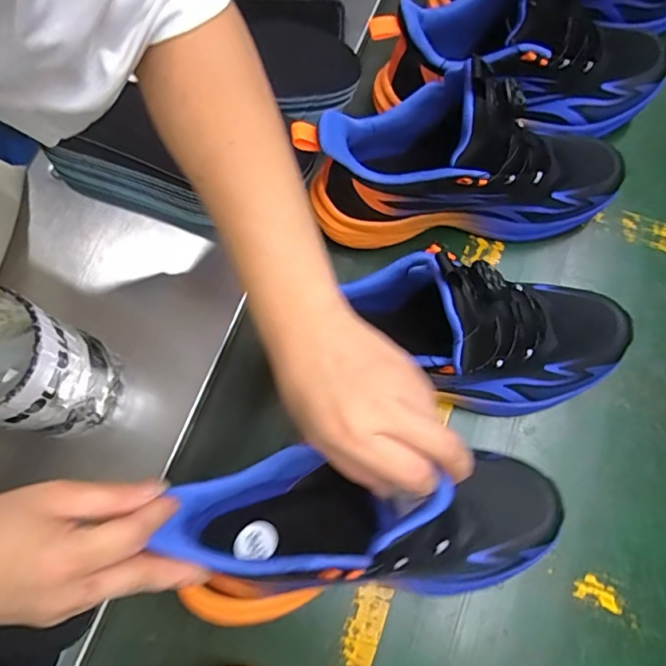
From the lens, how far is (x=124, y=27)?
242mm

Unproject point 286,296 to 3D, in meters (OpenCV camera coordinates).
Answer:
(-0.025, -0.019, 0.277)

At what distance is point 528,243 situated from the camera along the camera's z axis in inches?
19.57

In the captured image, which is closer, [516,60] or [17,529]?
[17,529]

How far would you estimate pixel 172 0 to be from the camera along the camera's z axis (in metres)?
0.247

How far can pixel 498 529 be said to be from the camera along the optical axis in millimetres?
345

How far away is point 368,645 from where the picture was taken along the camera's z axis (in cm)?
39.5

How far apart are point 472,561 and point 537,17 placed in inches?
15.11

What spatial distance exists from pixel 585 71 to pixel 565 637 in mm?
445

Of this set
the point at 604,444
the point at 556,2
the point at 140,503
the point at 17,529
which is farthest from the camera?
the point at 604,444

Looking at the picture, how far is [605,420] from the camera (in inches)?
17.36

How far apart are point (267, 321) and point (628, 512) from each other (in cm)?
32.6

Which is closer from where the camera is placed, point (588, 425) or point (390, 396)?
point (390, 396)

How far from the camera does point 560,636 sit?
39.8 centimetres

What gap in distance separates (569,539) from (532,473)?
0.289 ft

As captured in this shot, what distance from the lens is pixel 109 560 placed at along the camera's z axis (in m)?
0.259

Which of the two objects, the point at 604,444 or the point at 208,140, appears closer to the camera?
the point at 208,140

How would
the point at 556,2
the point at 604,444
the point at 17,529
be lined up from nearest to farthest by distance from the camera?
1. the point at 17,529
2. the point at 556,2
3. the point at 604,444

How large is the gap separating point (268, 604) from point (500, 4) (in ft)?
1.574

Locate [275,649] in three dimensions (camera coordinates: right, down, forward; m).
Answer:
(-0.042, 0.228, 0.391)

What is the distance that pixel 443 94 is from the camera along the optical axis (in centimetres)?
40.3

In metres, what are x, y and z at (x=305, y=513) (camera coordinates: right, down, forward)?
(-0.021, 0.127, 0.382)

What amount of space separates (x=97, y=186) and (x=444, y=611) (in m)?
0.435
